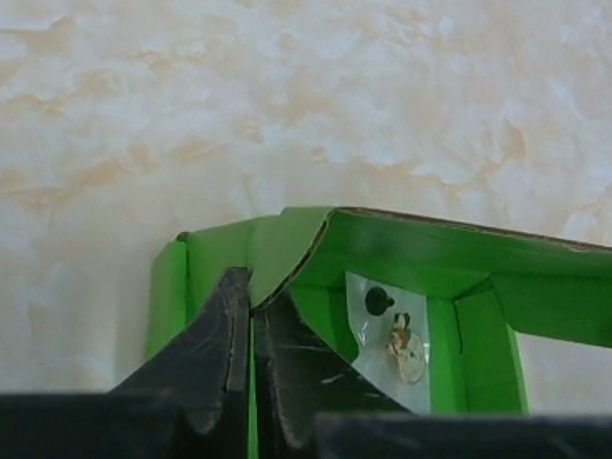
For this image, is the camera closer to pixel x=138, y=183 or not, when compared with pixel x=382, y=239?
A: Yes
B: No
B

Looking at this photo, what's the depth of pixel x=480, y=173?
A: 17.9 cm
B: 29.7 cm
B

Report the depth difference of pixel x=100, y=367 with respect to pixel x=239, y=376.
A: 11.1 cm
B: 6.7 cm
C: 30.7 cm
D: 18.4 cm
A

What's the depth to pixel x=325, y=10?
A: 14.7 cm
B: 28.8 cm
B

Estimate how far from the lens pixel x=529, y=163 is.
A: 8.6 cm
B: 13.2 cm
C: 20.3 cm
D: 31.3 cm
D

